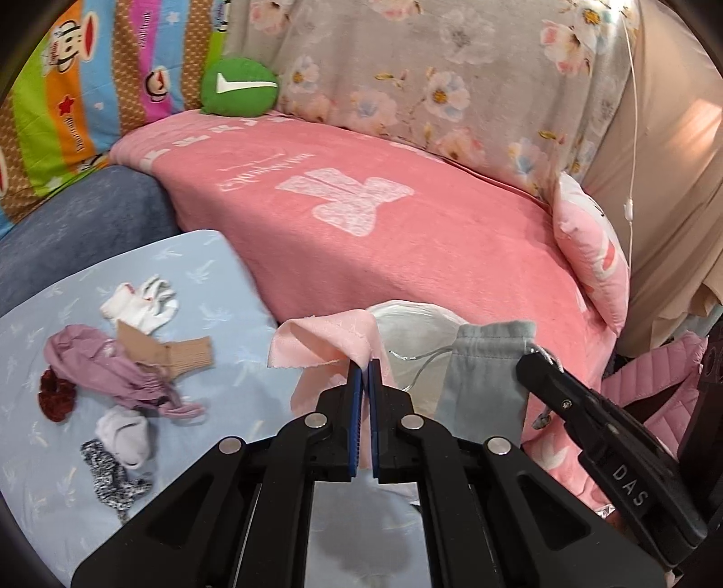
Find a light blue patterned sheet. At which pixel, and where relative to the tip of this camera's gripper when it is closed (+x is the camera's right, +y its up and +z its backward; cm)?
[217, 290], offset (-20.8, 4.3, -21.6)

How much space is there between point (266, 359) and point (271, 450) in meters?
0.252

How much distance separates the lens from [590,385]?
0.599 meters

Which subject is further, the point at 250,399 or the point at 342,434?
the point at 250,399

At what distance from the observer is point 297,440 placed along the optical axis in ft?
0.227

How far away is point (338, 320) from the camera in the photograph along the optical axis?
0.127 metres

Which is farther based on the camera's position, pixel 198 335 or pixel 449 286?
pixel 449 286

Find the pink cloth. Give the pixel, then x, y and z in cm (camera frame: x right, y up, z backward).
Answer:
(330, 344), at (-1.6, -2.1, -12.0)

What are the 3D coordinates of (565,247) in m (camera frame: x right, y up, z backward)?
(0.477, 0.118, -0.541)

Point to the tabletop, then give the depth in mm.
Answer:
[217, 326], 308 mm

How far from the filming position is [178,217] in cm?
60.0

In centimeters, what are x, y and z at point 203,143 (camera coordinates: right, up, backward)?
(-47.4, 43.8, -60.9)

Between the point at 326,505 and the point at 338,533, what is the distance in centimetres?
3.1

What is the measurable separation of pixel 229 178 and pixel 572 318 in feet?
2.413

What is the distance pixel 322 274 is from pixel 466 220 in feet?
1.126

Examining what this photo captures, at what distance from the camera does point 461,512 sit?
0.144 ft

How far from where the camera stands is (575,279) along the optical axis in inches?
22.74

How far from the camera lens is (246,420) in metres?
0.240

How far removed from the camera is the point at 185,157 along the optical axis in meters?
0.532
